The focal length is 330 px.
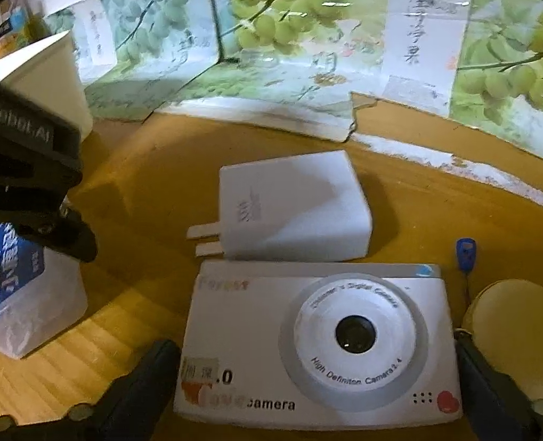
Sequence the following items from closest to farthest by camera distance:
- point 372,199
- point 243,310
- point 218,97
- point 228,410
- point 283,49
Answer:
point 228,410 < point 243,310 < point 372,199 < point 218,97 < point 283,49

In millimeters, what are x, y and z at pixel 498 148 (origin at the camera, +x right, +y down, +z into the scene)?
(148, -52, 177)

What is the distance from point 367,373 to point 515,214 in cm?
12.7

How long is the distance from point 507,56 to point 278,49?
186 mm

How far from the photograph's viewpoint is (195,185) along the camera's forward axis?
0.578 feet

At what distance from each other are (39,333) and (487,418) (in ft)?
0.568

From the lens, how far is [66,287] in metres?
0.116

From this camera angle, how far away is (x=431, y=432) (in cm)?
8.5

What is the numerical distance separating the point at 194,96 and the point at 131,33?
0.162 m

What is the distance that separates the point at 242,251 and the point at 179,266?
0.040 m

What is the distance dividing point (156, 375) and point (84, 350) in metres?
0.056

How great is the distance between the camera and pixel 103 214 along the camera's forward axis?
0.560ft

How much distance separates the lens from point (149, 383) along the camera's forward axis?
8.4cm

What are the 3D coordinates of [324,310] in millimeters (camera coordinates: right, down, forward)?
(16, 27, 96)

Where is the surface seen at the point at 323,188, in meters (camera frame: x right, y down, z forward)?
(0.020, -0.013, 0.126)

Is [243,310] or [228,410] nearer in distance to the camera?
[228,410]

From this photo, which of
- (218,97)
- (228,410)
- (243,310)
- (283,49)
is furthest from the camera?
(283,49)

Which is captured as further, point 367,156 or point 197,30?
point 197,30

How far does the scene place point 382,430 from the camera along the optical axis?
0.089 m

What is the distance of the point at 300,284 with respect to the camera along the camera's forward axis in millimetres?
106

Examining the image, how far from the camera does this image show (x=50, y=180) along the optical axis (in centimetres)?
7.8

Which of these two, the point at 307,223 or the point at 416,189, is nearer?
the point at 307,223

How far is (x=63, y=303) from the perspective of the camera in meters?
0.118
